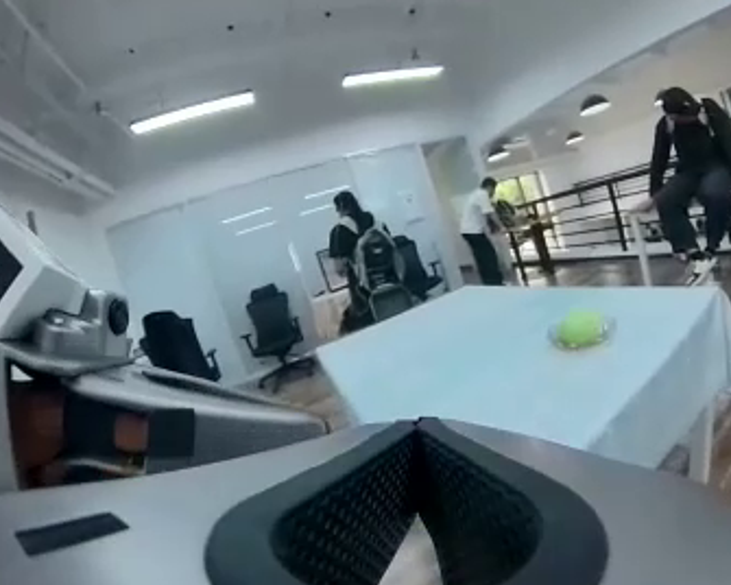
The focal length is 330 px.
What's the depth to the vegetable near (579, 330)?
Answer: About 0.60 m.
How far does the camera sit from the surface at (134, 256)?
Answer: Somewhere near 3.65 m.
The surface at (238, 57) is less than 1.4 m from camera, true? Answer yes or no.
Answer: no
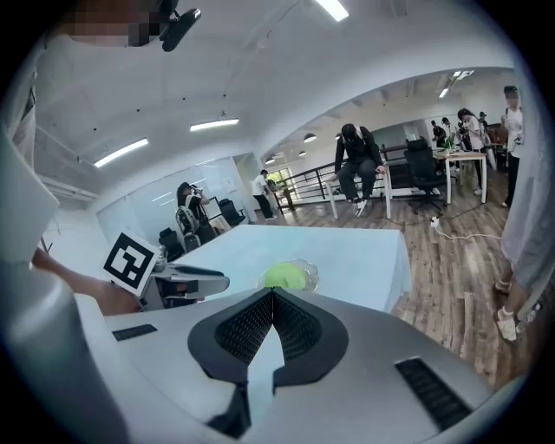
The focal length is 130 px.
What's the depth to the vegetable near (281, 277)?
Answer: About 0.28 m.
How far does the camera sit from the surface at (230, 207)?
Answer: Somewhere near 3.56 m.
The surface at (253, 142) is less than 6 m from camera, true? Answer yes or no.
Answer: yes
